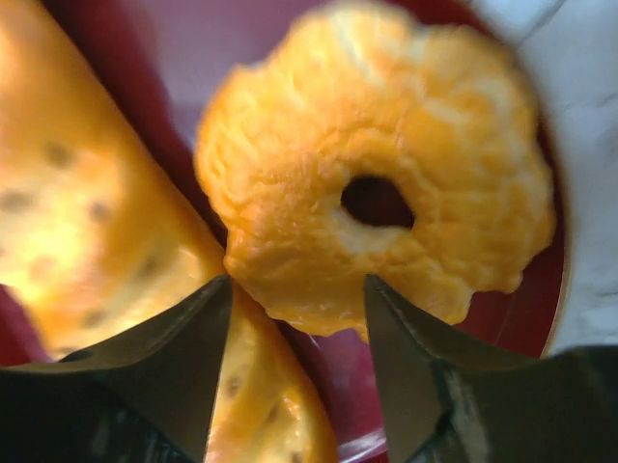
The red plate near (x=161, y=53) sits 11.8 centimetres from the gripper's fingertips.
